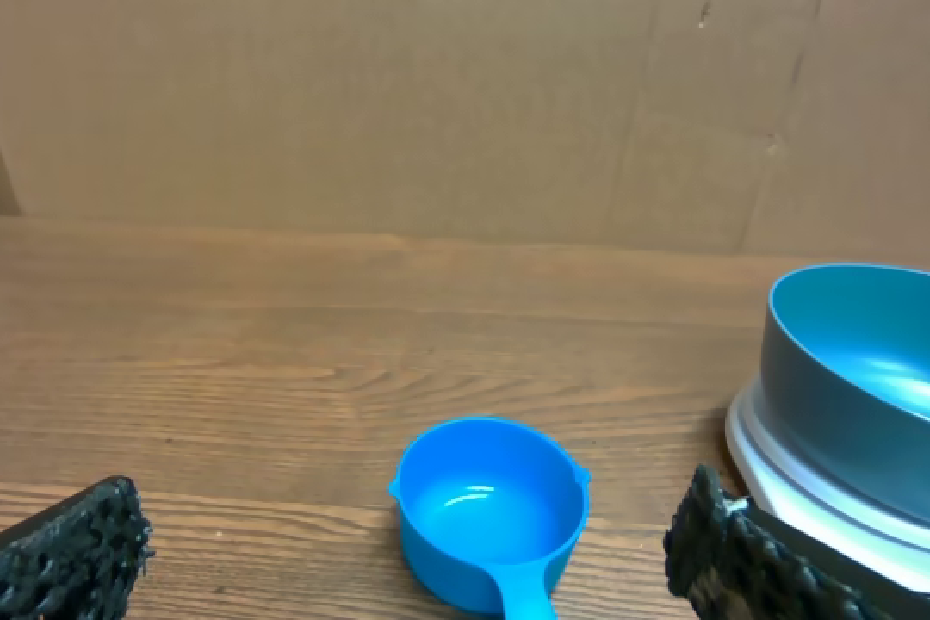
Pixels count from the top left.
**Is the gripper currently to the right of the white scale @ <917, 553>, so that it must move left? (Y/N)**
N.

**Tell me how much farther the gripper must advance to line up with the white scale. Tell me briefly.**
Roughly 10.8cm ahead of the tips.

**how much further does the gripper need to advance to be level with the blue bowl @ <867, 324>
Tell me briefly.**
23.2cm more.

